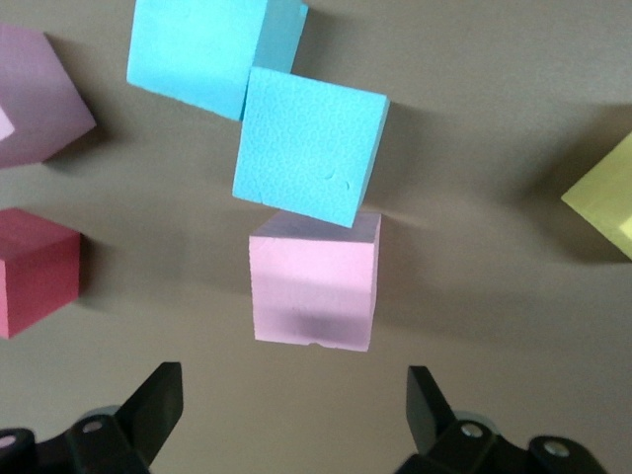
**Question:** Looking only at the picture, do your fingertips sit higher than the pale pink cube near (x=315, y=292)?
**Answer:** No

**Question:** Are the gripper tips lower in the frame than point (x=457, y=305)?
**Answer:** Yes

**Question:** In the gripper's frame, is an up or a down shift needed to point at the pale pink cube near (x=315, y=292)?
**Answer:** Up

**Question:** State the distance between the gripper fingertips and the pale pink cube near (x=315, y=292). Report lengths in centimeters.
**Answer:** Approximately 4.7 cm

